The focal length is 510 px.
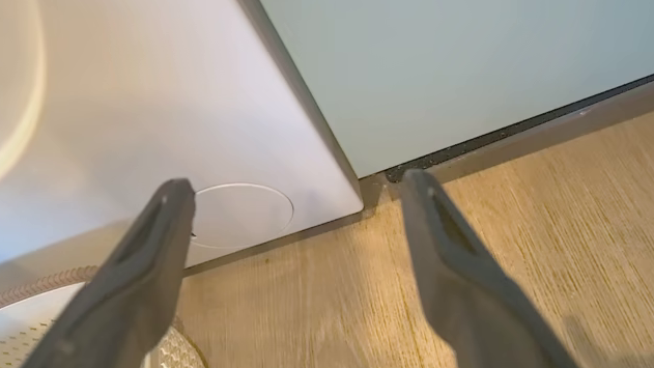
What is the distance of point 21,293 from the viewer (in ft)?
1.406

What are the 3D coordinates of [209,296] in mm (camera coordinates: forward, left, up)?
(527, 119, -115)

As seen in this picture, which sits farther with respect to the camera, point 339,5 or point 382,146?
point 382,146

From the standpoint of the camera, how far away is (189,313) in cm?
52.5

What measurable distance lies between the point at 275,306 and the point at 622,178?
328 mm

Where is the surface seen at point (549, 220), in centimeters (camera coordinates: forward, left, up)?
(44.9, -19.0, -3.0)

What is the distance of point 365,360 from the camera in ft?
1.452

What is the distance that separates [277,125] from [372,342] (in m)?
0.206

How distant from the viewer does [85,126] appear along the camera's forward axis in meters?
0.339

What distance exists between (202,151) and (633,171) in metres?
0.362

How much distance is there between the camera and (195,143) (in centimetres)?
36.9

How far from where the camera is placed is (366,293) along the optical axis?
0.470 m

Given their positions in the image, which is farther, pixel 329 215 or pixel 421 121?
pixel 329 215

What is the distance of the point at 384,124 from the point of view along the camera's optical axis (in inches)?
15.17

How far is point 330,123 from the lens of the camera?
1.224 ft

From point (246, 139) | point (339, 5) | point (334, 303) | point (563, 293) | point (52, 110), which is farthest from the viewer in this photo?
point (334, 303)

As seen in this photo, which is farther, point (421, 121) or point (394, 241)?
point (394, 241)

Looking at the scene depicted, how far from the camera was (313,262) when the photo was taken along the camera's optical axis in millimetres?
506

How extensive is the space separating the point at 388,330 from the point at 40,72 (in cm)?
33.3

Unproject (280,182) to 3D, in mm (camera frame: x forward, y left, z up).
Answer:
(427, 39, 1)

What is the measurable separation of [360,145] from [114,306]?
1.089 feet

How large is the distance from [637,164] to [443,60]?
0.743ft

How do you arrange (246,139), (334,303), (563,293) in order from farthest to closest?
(334,303), (563,293), (246,139)
